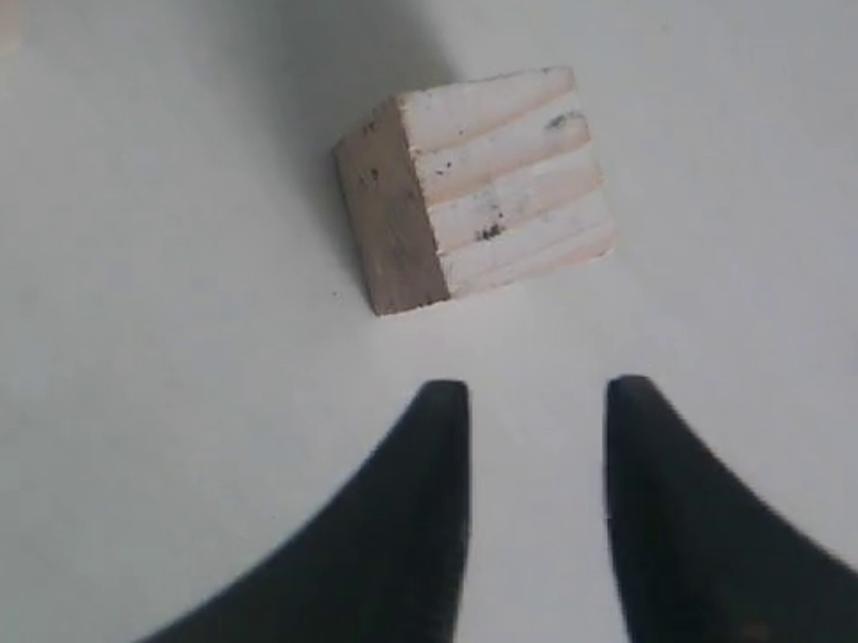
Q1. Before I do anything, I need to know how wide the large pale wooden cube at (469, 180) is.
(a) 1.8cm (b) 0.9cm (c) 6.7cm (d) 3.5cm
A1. c

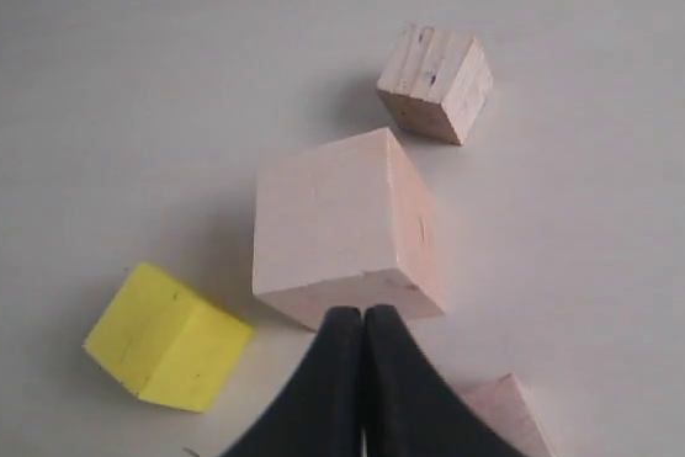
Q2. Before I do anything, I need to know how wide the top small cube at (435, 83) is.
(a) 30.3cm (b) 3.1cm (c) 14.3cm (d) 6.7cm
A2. d

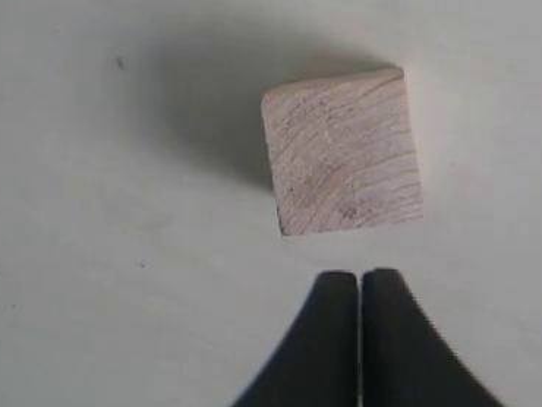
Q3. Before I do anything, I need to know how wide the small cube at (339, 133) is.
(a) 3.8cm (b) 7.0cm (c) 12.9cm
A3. a

